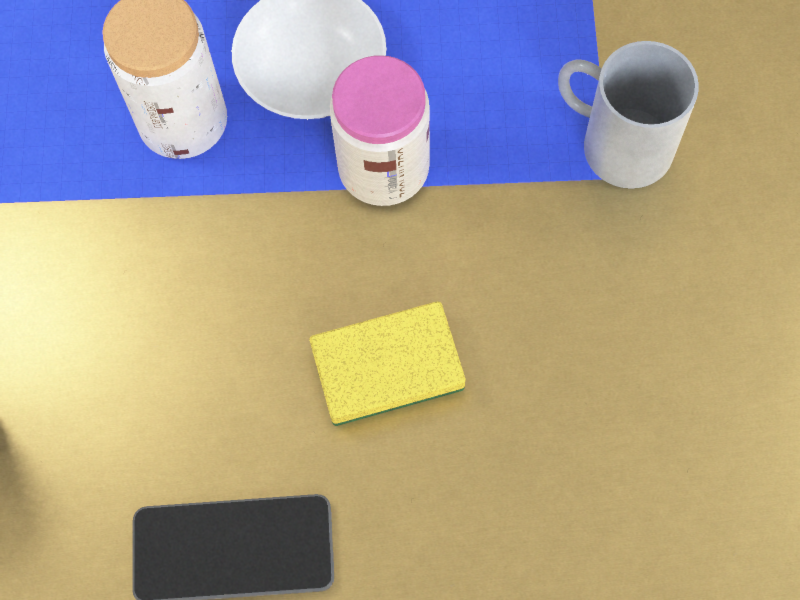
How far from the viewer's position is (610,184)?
1.149m

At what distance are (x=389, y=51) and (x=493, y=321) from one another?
276 millimetres

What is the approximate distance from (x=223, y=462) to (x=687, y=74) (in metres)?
0.493

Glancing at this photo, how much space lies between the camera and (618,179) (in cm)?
113.3

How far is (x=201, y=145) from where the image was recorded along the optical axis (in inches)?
45.15

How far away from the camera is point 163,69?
3.362ft

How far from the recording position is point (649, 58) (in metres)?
1.087

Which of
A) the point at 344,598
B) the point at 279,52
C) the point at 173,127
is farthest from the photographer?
the point at 279,52

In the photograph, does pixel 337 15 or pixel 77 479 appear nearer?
pixel 77 479

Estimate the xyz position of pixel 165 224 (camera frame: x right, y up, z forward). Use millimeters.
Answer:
(-205, 66, 1144)

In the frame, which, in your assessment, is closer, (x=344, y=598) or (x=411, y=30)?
(x=344, y=598)

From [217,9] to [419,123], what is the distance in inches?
11.17

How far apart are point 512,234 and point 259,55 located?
0.284 metres

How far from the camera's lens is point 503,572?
3.389 ft

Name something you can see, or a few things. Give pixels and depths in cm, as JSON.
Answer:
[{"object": "mug", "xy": [640, 97], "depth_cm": 114.7}]

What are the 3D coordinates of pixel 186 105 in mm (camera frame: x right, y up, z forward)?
(-176, 160, 1079)

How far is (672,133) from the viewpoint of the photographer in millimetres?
1061

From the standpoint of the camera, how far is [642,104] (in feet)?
3.795
